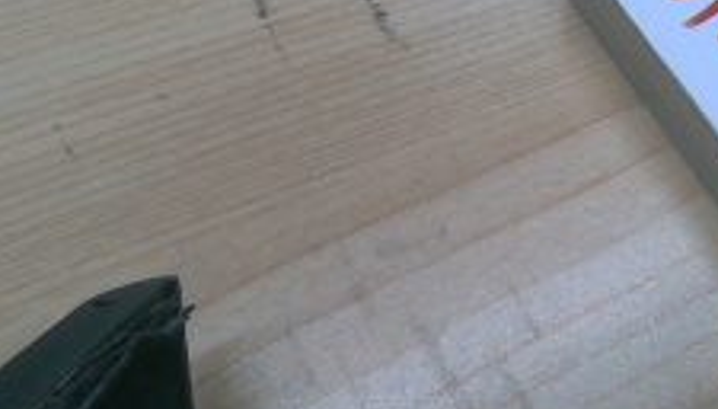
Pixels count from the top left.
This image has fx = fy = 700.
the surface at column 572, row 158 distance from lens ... 0.125 metres
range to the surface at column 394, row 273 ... 0.115 metres
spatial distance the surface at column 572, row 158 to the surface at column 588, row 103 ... 0.013 metres
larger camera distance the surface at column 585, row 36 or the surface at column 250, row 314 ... the surface at column 585, row 36
